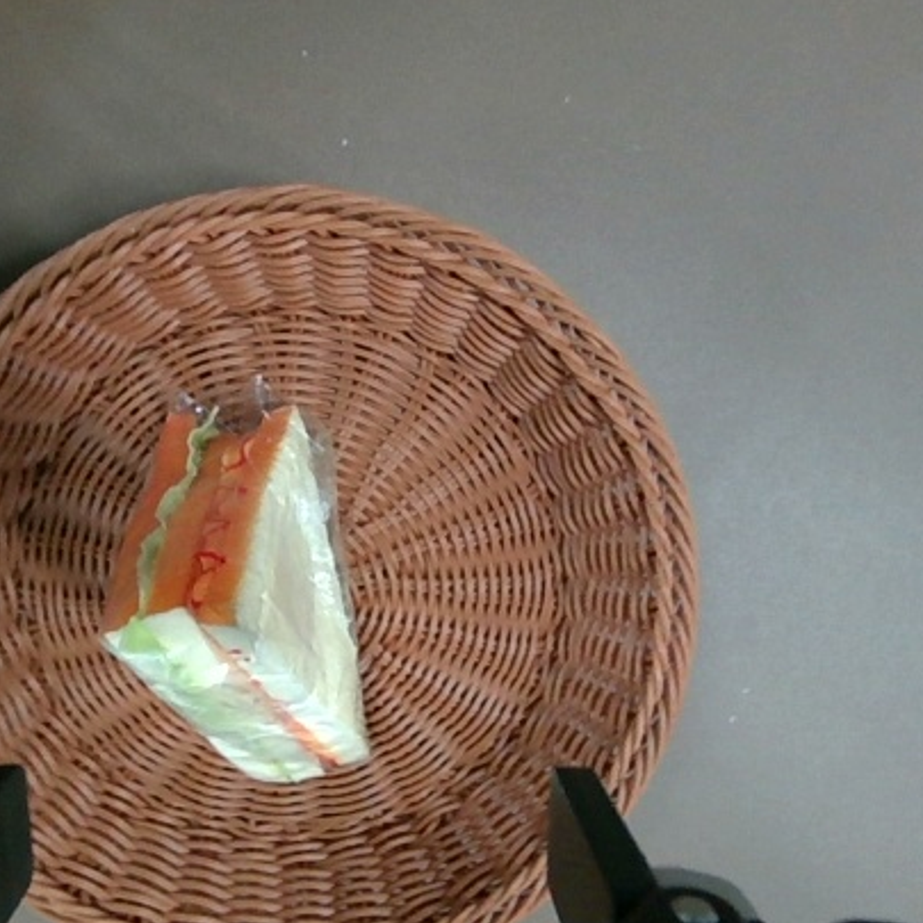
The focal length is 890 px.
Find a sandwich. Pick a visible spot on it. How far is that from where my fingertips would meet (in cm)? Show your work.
Where the fingertips would meet: pixel (296, 783), depth ~ 16.3 cm
Sandwich: pixel (244, 593), depth ~ 23.8 cm
Ahead = object depth - fingertip depth = 23.8 - 16.3 = 7.5 cm
Right of the fingertips ~ -1.9 cm
Down from the fingertips ~ -2.7 cm
Distance = sqrt(ahead**2 + right**2 + down**2) = sqrt(7.5**2 + (-1.9)**2 + (-2.7)**2) = 8.2 cm
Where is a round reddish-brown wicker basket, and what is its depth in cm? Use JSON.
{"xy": [504, 352], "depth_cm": 32.2}
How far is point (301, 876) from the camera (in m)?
0.36
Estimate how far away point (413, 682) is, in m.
0.36
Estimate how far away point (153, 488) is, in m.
0.29
